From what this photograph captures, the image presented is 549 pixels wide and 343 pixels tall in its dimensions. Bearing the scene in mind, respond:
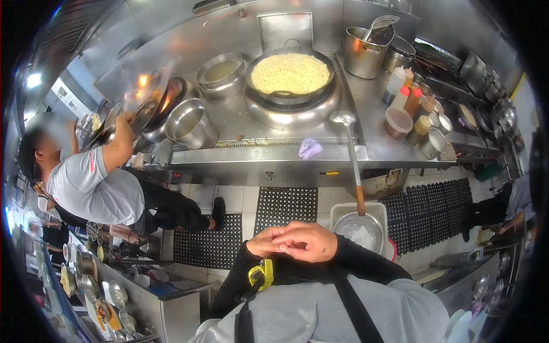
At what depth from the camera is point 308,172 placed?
1468mm

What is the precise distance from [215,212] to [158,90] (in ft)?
3.625

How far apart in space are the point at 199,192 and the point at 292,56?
143.1cm

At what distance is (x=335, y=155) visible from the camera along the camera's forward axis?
2.410 feet

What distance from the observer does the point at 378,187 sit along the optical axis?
92.6cm

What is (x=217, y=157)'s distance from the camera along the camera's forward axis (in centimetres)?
82.5

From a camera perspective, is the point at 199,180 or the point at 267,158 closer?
the point at 267,158

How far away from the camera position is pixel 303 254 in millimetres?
320

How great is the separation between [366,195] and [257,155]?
0.748m

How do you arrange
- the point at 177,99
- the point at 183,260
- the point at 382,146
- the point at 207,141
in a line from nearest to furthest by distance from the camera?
the point at 382,146 → the point at 207,141 → the point at 177,99 → the point at 183,260

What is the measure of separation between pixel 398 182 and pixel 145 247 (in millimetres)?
1878

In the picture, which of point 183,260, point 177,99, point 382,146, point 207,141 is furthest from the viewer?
point 183,260

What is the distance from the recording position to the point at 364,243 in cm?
87.0

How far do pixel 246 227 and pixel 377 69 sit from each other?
1493 mm

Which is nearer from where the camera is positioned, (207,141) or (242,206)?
(207,141)

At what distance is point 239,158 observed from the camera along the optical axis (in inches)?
31.31

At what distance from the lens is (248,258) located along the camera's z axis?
15.46 inches

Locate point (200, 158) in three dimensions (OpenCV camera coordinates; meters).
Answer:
(-0.375, -0.070, 0.844)

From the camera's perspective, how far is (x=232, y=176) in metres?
1.579

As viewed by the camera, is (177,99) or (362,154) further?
(177,99)

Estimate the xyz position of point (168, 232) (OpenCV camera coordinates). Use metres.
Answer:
(-1.056, 0.599, 1.449)

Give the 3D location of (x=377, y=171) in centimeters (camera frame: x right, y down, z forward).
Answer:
(74.8, -0.1, 112.1)

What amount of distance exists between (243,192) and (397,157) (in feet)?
4.123
